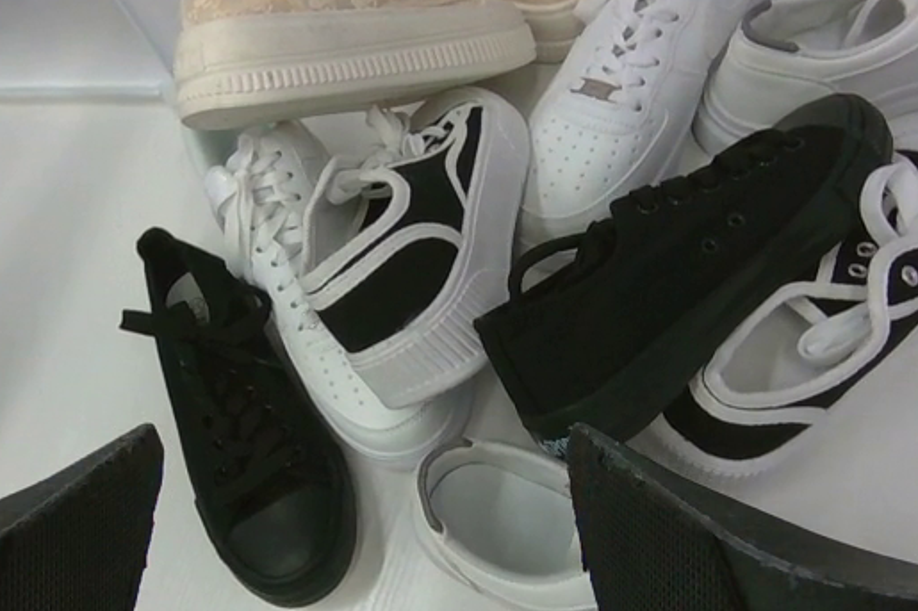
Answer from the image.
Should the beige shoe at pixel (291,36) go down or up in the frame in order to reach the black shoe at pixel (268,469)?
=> down
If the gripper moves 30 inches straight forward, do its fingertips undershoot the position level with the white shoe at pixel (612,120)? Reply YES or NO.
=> NO
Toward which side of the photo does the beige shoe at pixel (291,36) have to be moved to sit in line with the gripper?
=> right
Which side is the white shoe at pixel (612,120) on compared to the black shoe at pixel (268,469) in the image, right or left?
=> right
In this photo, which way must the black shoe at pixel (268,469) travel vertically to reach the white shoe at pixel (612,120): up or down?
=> up
